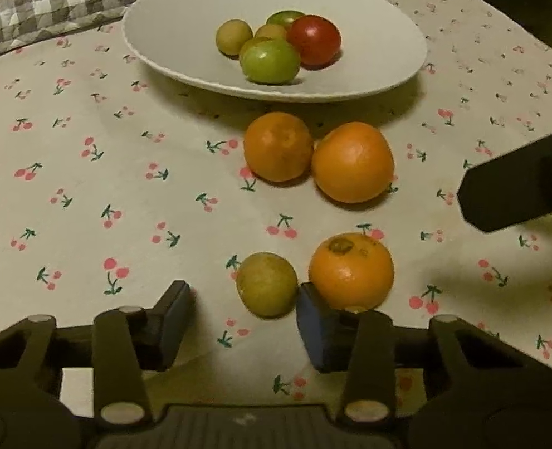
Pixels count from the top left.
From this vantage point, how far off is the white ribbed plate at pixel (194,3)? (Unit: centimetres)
29.5 cm
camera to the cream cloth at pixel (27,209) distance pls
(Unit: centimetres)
19.1 cm
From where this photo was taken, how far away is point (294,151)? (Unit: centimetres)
20.4 cm
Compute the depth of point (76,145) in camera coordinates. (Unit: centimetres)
21.7 cm
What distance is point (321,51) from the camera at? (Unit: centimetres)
27.1 cm
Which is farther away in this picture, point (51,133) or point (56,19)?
point (56,19)
